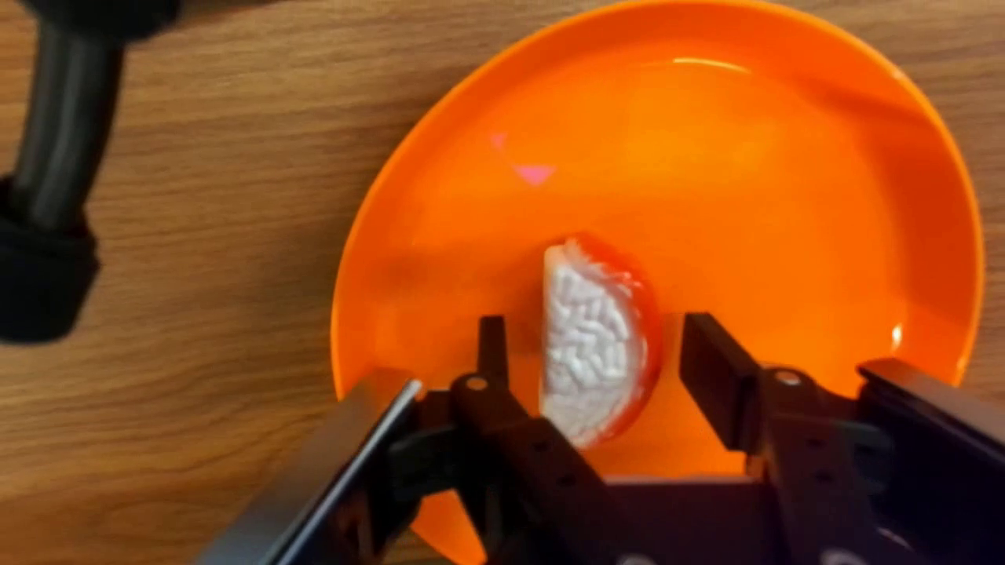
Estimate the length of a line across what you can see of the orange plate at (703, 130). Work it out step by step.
Actual size ≈ 16.3 cm
Opposite edges: (358, 216), (971, 187)
Size in the image = sqrt((971 - 358)^2 + (216 - 187)^2) = 614 px
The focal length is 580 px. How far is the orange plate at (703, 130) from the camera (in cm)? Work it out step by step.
Depth = focal length * actual size / size in the image = 580 * 16.3 / 614 = 15.4 cm
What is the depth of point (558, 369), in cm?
16.3
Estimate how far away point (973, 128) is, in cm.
17.2
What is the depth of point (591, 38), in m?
0.147
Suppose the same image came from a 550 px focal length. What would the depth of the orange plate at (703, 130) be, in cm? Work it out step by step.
Depth = focal length * actual size / size in the image = 550 * 16.3 / 614 = 14.6 cm
